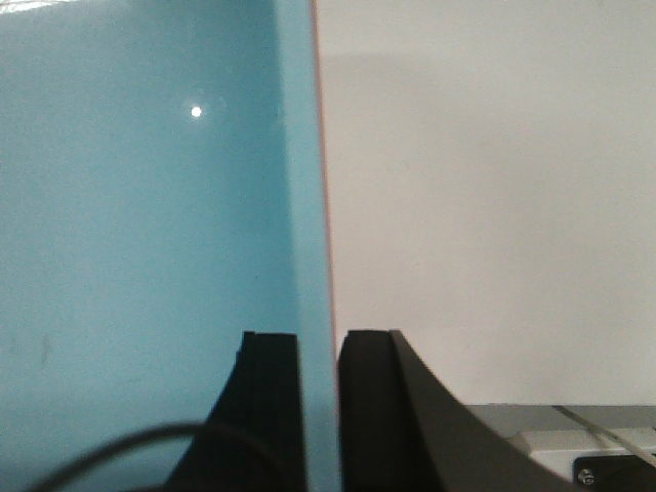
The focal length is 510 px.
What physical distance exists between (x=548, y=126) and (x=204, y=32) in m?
0.210

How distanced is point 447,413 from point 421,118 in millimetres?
252

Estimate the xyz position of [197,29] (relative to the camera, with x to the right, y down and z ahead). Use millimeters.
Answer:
(-55, -84, 215)

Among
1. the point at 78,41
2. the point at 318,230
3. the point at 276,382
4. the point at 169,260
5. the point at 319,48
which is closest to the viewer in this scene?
the point at 276,382

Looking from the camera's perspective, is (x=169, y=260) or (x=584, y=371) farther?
(x=584, y=371)

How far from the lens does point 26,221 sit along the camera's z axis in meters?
0.201

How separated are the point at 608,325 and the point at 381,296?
0.463ft

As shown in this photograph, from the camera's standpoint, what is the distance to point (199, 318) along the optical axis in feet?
0.741

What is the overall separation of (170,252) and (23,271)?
0.057 meters

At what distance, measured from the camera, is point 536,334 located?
0.315m

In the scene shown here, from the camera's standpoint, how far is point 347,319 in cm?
31.4

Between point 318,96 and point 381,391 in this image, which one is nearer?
point 381,391

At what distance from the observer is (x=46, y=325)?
215 millimetres

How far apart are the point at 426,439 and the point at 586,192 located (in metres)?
0.286

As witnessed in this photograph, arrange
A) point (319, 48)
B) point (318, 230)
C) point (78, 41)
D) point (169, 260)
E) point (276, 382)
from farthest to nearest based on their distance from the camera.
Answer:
point (319, 48) > point (169, 260) > point (78, 41) > point (318, 230) > point (276, 382)

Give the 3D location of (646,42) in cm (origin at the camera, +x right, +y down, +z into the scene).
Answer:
(19.2, -11.2, 30.7)

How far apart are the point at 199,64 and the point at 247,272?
0.094m

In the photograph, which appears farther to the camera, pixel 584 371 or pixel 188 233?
pixel 584 371

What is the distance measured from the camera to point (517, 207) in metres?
0.312

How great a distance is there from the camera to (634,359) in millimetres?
318

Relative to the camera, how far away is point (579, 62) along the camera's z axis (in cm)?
30.9

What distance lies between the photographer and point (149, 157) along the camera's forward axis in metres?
0.210

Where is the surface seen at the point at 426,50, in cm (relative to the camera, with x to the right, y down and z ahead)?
(6.0, -10.8, 30.7)
